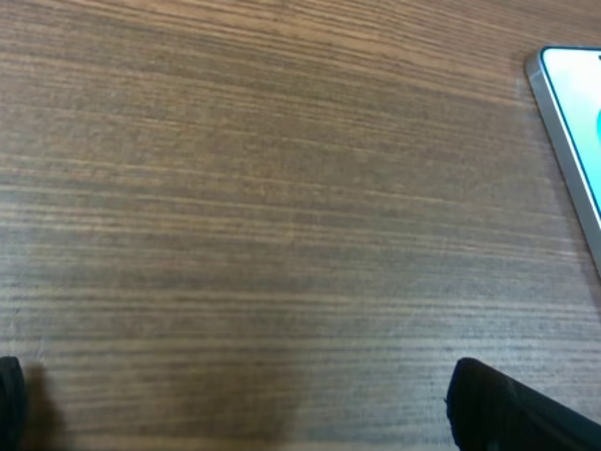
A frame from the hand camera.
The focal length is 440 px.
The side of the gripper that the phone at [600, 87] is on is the right.
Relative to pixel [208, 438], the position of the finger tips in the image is higher.
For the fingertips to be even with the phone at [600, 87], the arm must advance 4.6 inches.
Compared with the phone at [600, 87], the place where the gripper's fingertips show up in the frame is lower.
